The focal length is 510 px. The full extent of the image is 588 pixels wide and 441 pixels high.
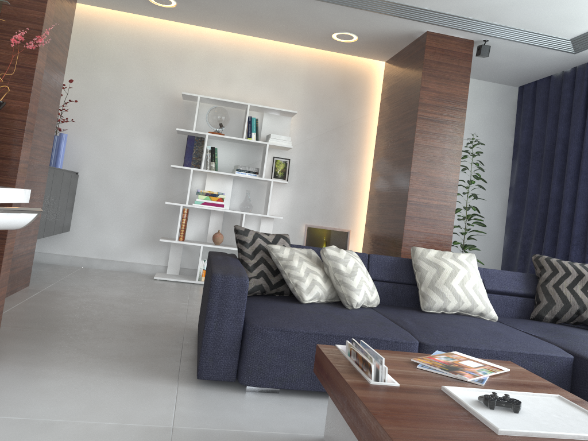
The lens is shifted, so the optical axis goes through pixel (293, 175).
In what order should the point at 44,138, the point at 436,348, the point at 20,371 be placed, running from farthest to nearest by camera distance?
the point at 44,138 → the point at 436,348 → the point at 20,371

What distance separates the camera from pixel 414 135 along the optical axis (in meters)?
4.43

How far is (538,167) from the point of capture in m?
5.28

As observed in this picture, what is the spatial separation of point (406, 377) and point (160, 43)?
446 centimetres

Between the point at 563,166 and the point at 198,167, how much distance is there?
3.55m

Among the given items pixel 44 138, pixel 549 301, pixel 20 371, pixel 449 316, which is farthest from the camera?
pixel 44 138

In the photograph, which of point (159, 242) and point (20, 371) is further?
point (159, 242)

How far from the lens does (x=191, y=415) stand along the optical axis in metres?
1.93

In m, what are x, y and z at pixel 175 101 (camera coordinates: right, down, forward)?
(-1.21, -0.76, 5.21)

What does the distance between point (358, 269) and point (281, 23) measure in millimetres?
2723

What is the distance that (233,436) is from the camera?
70.8 inches

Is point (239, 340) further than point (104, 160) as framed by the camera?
No

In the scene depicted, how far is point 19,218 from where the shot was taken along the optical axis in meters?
1.73

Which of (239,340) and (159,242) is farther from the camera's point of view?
(159,242)

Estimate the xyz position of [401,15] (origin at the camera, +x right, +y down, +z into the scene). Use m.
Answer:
(0.89, -1.33, 4.21)

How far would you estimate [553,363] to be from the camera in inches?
97.6

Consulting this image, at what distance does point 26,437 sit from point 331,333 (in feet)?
4.03

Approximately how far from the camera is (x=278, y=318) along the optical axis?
238 centimetres

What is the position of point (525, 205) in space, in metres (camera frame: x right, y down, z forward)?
(2.48, 0.32, 5.44)

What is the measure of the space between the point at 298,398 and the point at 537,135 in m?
4.23

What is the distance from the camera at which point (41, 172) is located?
3714 mm

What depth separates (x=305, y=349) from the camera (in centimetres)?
226

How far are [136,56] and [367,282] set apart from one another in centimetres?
349
